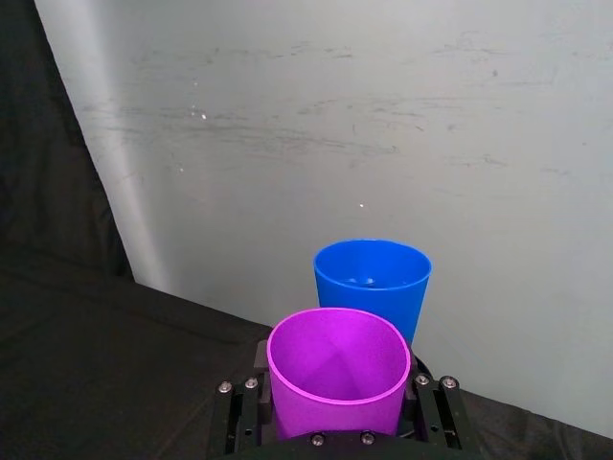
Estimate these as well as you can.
* **true distance the point at (170, 283) to the point at (558, 151) (centimetres):** 91.5
* **which farther the point at (411, 166) vs the point at (271, 276):** point at (271, 276)
* **the point at (170, 283) vs the point at (558, 151) nearer:** point at (558, 151)
* **camera range to the point at (210, 174) (centimetres):** 78.1
* **distance from camera to the point at (374, 421) (centimetres):** 10.1
